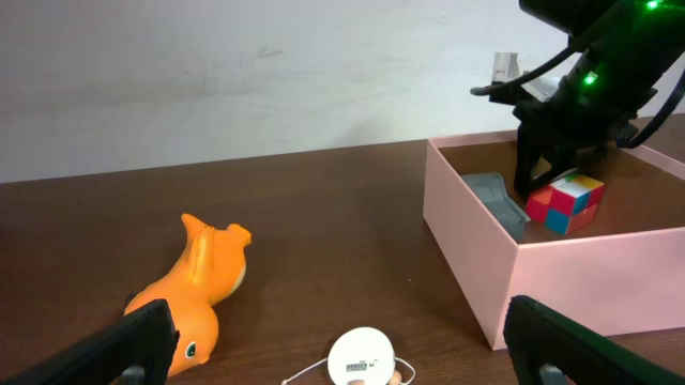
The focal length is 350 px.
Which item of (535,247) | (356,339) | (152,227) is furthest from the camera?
(152,227)

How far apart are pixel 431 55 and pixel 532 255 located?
0.43 m

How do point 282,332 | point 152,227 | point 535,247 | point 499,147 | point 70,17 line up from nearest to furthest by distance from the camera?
point 535,247 < point 282,332 < point 499,147 < point 152,227 < point 70,17

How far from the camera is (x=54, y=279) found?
37.0 centimetres

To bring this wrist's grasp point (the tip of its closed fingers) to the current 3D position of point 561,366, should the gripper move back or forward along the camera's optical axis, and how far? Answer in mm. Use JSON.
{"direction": "back", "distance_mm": 23}

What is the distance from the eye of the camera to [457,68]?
0.58 m

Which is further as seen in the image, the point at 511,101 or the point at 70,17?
the point at 70,17

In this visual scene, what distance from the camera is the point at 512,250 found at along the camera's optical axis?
23.0cm

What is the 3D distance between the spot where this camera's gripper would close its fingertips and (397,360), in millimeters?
199

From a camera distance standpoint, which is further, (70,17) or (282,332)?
(70,17)

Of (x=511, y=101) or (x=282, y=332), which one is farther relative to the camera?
(x=511, y=101)

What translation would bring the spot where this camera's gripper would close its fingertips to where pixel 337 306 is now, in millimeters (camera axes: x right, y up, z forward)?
(-5, -69, 220)

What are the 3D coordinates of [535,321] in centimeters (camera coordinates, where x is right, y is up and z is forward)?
(4.5, -3.0, 8.1)

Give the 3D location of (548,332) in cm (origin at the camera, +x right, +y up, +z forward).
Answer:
(4.5, -3.1, 7.6)

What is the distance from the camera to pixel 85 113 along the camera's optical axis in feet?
1.81

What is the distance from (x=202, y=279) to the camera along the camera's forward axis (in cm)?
27.7

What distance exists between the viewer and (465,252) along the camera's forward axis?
0.31 m

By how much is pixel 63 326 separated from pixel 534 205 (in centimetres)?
48.2

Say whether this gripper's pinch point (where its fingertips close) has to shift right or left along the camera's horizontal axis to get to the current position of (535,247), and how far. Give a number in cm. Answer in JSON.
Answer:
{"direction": "right", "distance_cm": 12.4}

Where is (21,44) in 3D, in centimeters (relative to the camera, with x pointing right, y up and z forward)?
(-46.7, 21.6, 49.9)

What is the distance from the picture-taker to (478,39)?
0.56 m

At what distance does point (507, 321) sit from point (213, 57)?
1.836ft

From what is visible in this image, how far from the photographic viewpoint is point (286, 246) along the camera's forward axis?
0.40 meters

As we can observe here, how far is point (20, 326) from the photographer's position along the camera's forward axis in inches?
12.47

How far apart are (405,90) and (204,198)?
1.200ft

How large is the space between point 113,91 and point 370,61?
40.9 cm

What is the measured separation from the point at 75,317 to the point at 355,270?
0.27m
